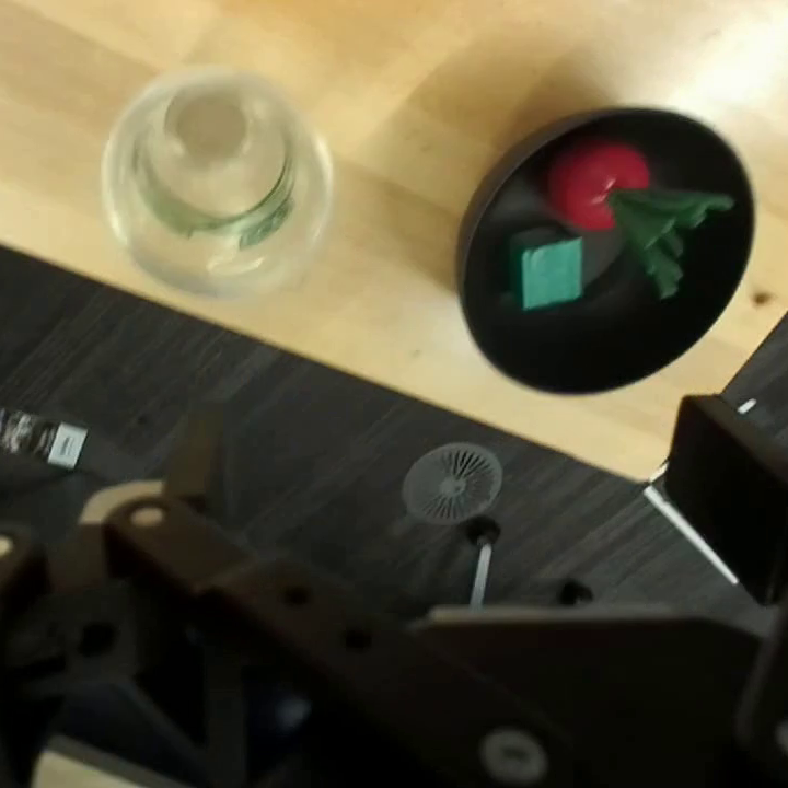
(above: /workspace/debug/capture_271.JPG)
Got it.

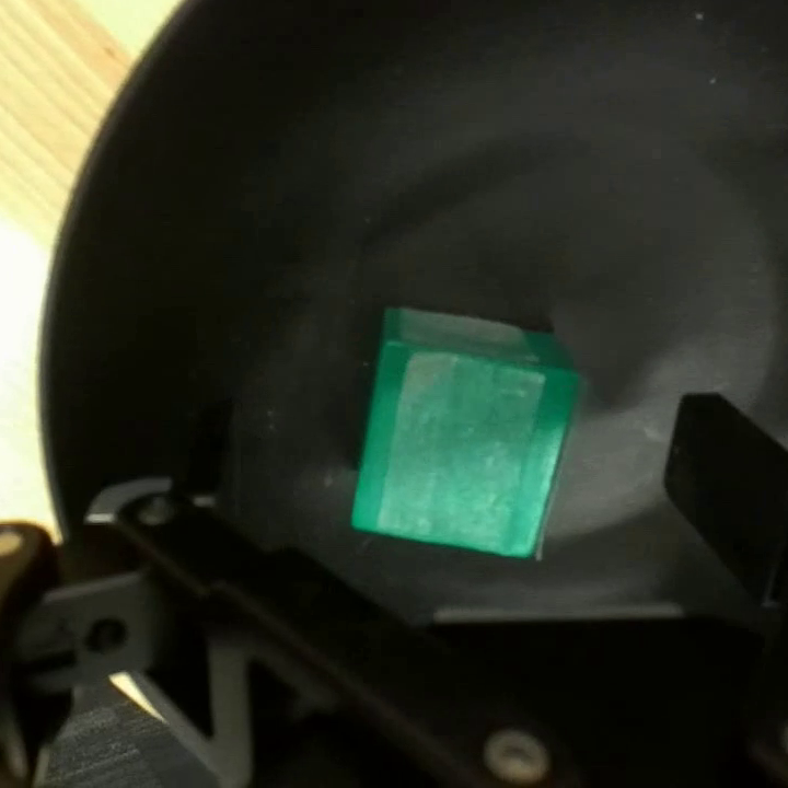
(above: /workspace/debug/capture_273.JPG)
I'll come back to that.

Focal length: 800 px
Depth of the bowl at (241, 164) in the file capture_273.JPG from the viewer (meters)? Its depth is about 0.150 meters.
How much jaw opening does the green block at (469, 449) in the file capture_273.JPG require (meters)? Around 0.039 meters, I'd say.
